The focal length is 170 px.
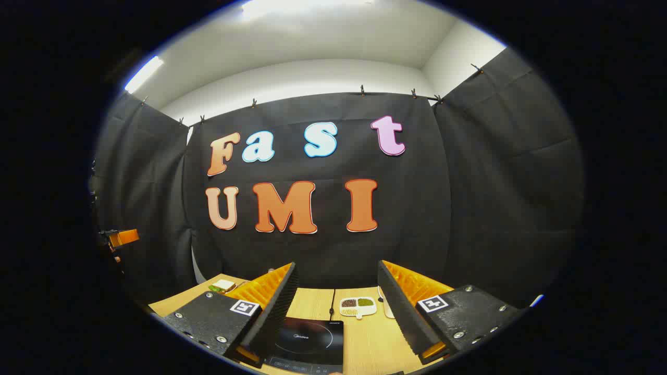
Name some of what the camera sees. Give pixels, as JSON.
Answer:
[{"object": "induction cooktop", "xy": [308, 341]}]

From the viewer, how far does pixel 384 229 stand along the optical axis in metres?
0.811

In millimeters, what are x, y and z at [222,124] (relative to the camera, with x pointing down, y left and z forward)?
(-519, 774, 867)

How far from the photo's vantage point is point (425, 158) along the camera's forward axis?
839mm

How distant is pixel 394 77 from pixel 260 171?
131.7 cm

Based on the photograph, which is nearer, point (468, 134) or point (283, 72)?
point (468, 134)

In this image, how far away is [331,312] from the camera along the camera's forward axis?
0.502 meters

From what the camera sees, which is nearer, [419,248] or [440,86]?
[419,248]

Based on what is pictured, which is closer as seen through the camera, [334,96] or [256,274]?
[256,274]

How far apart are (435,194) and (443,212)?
130 mm

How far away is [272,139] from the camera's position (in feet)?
2.904

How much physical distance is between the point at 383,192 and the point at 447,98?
2.869 feet

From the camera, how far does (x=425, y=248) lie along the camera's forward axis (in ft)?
2.563

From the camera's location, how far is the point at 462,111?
65.7 centimetres

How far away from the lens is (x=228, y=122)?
875mm

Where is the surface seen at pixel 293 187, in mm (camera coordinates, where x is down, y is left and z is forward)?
(-23, 217, 843)

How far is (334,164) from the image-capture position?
0.853 meters

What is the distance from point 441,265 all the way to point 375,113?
1121 mm
